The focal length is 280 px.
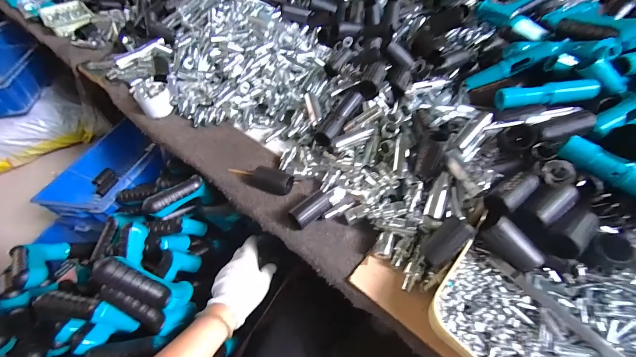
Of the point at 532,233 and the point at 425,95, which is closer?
the point at 532,233

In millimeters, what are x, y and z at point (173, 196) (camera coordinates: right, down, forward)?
(-257, 32, 500)

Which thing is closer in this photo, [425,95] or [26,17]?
[425,95]

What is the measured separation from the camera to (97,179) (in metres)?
0.90

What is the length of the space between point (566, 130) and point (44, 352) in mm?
789

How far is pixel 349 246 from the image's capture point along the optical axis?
397mm

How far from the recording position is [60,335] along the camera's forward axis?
1.402ft

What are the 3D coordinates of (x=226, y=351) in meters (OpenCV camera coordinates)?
(-0.159, 0.300, 0.489)

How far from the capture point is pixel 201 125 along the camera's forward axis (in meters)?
0.58

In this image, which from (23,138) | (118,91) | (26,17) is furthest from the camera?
(23,138)

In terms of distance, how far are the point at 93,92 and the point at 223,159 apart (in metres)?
1.33

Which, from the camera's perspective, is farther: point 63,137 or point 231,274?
point 63,137

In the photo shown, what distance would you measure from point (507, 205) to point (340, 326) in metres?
0.72

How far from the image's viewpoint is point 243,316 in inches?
16.53

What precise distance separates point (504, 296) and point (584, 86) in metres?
0.31

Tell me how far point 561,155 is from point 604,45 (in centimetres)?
20.2

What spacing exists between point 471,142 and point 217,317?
0.43 m

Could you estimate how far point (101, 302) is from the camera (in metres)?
0.40

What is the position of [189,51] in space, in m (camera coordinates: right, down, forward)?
(-0.299, -0.296, 0.659)

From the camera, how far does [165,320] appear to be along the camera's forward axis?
399 millimetres

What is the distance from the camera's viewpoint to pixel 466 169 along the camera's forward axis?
14.49 inches

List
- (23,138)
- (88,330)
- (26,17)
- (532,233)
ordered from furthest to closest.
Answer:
(23,138)
(26,17)
(88,330)
(532,233)

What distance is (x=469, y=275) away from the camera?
1.061ft
